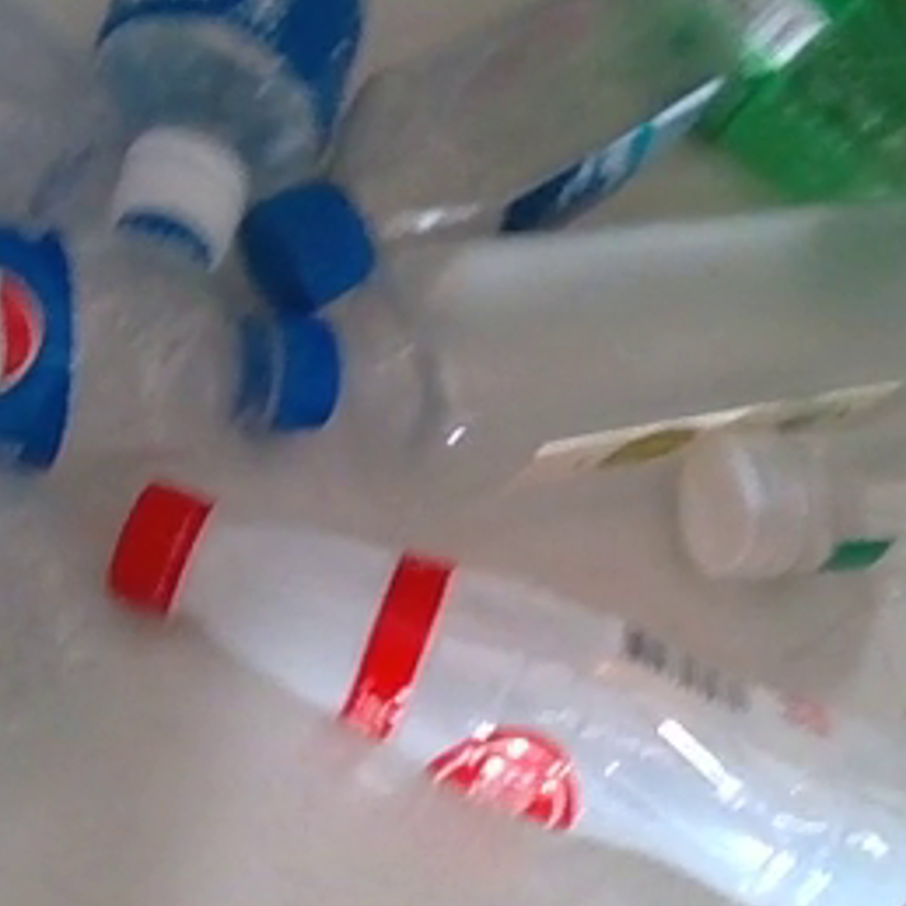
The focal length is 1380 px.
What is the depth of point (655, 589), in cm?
39.1
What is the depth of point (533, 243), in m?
0.354
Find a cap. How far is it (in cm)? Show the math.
Position in the image: (313, 250)
Opposite edges: (250, 275), (363, 219)
Span in the image = √((363 - 250)² + (275 - 219)²) = 126 px
Physical span ≈ 3.2 cm
Depth = focal length × physical span / span in the image = 1380 × 3.2 / 126 = 35.0 cm
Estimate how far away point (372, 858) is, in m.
0.340
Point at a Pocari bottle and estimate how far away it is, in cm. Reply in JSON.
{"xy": [243, 5], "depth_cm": 32.7}
